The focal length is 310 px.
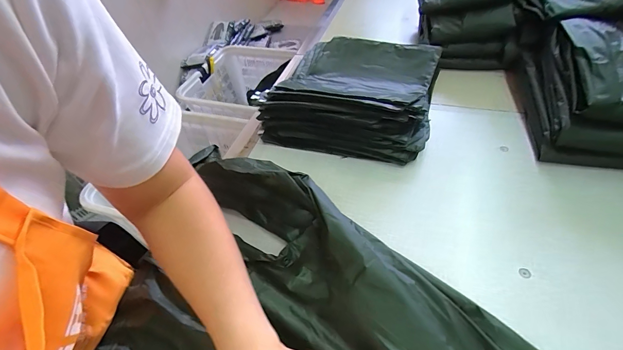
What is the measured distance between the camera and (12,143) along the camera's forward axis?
0.16 meters

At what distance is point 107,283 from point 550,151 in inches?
26.94

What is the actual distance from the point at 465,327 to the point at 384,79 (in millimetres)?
511

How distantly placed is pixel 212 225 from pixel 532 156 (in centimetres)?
54.0

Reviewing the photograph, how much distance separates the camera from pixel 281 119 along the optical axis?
59.0 centimetres

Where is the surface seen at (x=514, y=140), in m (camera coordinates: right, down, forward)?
(0.373, -0.064, 0.562)

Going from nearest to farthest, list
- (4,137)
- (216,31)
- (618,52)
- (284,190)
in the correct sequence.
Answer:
1. (4,137)
2. (284,190)
3. (618,52)
4. (216,31)

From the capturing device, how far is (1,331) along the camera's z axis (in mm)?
186

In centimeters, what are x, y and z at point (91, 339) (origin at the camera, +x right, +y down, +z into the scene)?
(-24.1, 18.1, 33.6)

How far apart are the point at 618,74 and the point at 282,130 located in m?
0.56

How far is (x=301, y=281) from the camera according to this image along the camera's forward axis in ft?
1.27

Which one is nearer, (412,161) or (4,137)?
(4,137)

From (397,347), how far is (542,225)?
30.7 centimetres

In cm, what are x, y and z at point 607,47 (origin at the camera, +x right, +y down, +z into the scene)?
(50.4, -21.7, 52.0)

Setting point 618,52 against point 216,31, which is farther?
point 216,31

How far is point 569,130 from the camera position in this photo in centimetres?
49.0

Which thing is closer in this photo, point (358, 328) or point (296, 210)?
point (358, 328)

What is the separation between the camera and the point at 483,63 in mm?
713

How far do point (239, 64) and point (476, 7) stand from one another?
144.2 cm

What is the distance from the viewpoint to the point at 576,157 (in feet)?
1.66

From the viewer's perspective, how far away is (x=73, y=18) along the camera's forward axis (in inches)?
6.58

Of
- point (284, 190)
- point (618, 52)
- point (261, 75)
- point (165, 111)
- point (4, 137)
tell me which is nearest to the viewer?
point (4, 137)

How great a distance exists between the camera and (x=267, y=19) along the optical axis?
2.60 metres
